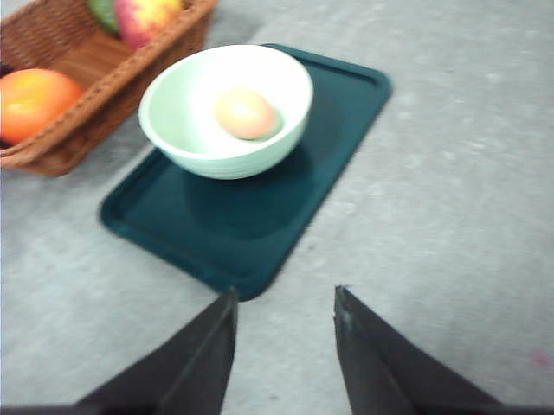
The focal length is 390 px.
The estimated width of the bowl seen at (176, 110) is 13.1 cm.
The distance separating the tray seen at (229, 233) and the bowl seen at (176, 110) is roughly 12.0 cm.
